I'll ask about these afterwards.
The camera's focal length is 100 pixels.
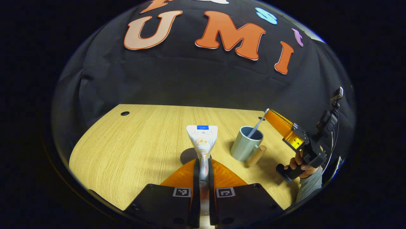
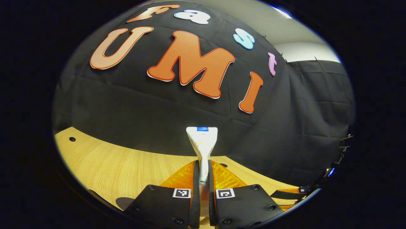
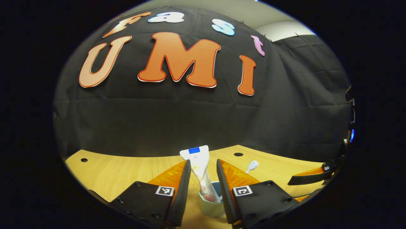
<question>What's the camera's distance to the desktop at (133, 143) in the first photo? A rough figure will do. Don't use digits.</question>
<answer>thirty-one centimetres</answer>
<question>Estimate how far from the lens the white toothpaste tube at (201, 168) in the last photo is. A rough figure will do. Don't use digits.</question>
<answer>thirteen centimetres</answer>
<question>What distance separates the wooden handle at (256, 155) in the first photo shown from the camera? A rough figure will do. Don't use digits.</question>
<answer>twenty-four centimetres</answer>
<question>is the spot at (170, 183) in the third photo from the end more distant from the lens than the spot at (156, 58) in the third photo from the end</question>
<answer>no</answer>
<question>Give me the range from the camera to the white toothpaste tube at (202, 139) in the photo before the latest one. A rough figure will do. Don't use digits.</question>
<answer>thirteen centimetres</answer>
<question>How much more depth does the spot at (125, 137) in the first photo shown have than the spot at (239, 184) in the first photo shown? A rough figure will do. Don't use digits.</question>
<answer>twenty-five centimetres</answer>
